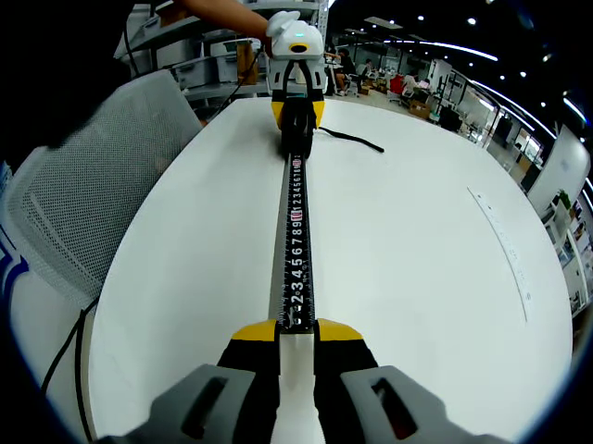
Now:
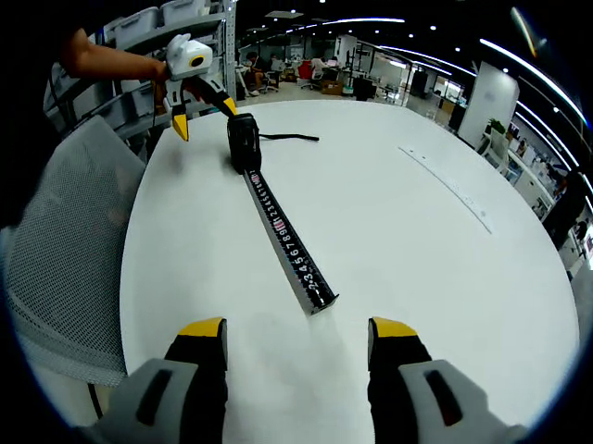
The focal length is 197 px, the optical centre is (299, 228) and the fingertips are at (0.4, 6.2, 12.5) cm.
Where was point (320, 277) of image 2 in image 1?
[310, 293]
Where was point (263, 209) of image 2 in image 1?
[288, 193]
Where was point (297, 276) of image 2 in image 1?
[285, 279]
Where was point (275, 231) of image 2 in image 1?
[288, 220]
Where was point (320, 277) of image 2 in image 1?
[310, 293]
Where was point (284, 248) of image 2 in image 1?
[288, 242]
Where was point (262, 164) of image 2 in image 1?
[312, 154]
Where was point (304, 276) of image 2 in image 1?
[293, 283]
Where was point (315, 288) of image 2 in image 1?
[298, 302]
